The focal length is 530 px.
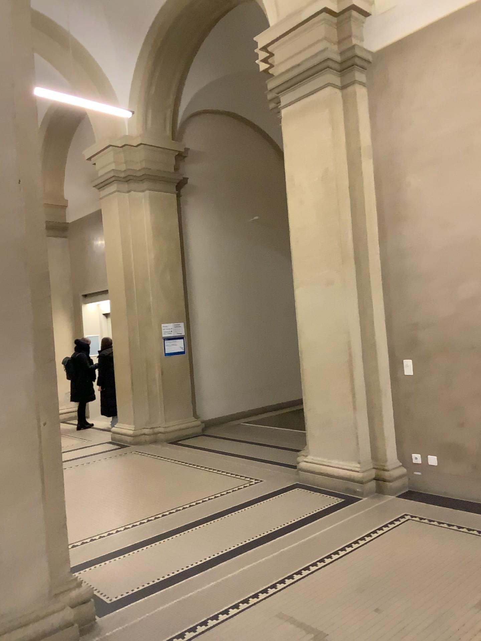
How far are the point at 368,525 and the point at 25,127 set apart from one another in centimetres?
370

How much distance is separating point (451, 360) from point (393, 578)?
207cm

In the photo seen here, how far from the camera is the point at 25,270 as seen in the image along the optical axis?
9.66ft

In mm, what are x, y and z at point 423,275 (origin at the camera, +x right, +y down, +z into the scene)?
(1683, -348, 4871)

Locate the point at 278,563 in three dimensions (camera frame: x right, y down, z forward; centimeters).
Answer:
(26, 171, 364)

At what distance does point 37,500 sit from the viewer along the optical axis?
2.91m

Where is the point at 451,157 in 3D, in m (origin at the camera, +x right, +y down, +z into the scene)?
(1.85, -1.37, 4.67)

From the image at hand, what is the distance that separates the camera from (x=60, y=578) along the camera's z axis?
3.00 m

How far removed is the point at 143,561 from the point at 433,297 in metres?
3.26

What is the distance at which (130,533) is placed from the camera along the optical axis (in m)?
4.38

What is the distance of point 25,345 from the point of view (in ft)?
9.53

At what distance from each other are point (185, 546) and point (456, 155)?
394 centimetres

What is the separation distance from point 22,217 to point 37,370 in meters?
0.85

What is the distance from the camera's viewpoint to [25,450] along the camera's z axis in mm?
2867

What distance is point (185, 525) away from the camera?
4.47 metres

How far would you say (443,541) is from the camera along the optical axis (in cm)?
381

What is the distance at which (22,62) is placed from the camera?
10.2 feet
